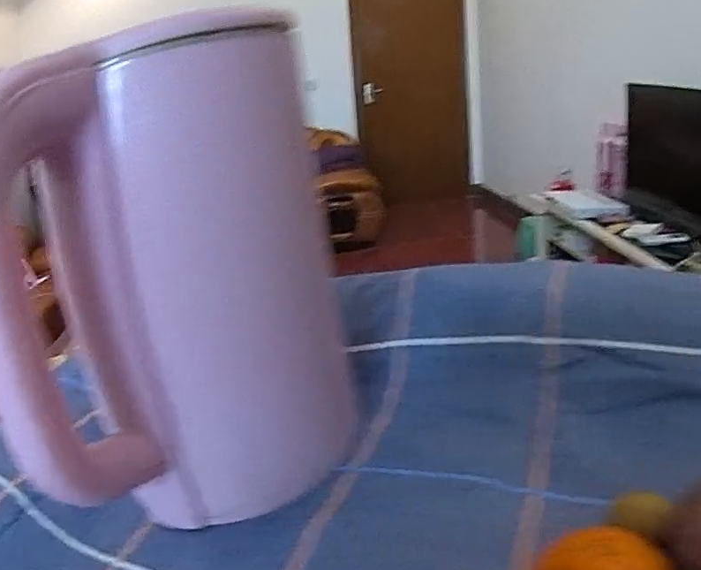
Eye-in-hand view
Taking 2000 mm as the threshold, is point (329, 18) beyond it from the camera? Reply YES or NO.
YES
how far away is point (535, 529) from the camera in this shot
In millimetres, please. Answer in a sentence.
The range from the camera to point (535, 529) is 191 mm.
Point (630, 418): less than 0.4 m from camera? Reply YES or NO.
YES
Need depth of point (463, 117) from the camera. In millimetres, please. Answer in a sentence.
In this image, the depth of point (463, 117) is roughly 4219 mm.
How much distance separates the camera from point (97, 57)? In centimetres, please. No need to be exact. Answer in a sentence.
Point (97, 57) has a depth from the camera of 17 cm.
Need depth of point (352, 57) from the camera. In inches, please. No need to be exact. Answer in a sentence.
From the viewpoint of this photo, point (352, 57) is 157 in away.
